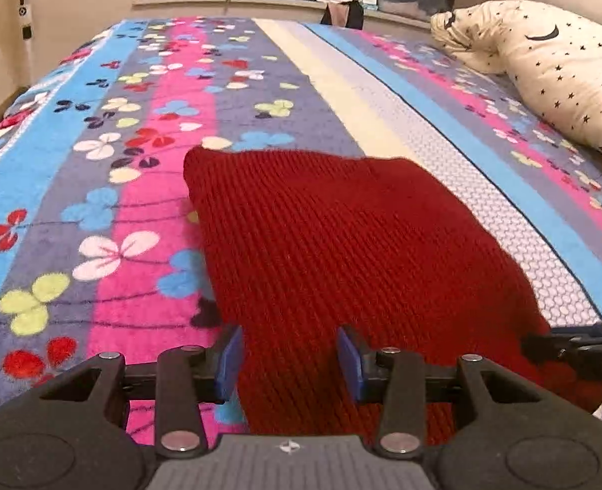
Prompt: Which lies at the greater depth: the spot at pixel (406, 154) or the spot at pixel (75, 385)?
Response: The spot at pixel (406, 154).

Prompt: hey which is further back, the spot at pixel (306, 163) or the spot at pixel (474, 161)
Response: The spot at pixel (474, 161).

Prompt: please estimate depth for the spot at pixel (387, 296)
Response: 203mm.

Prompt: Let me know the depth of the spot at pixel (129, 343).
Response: 250mm.

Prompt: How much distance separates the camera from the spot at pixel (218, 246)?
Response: 252mm.

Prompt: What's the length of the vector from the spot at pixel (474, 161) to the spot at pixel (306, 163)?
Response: 410mm.

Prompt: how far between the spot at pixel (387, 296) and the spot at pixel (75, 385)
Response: 165mm.

